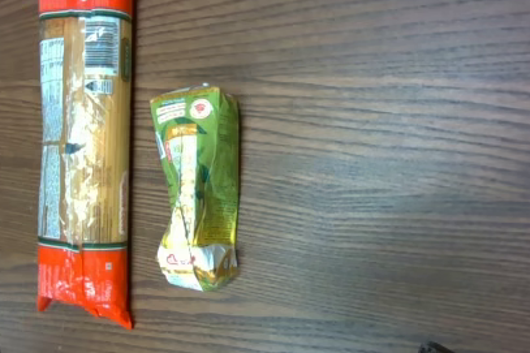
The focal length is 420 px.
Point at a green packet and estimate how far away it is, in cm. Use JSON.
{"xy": [197, 110], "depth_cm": 28.0}
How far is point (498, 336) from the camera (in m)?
0.25
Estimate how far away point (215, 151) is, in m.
0.28
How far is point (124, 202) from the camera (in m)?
0.34
